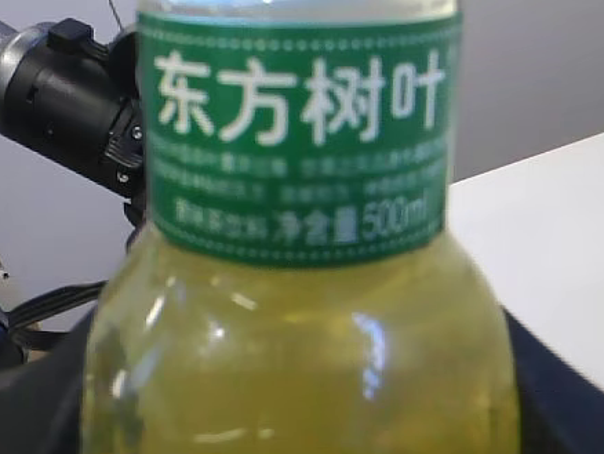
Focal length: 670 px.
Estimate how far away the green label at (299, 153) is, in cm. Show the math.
Physical span ≈ 2.6 cm
Endpoints: (299, 265), (300, 27)
Apparent span = √((300 − 299)² + (265 − 27)²) = 238 px
Distance from the camera = focal length × physical span / apparent span = 670 × 2.6 / 238 = 7.3 cm
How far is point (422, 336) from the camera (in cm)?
7.8
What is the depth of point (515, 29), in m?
1.175
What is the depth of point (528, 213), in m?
0.742
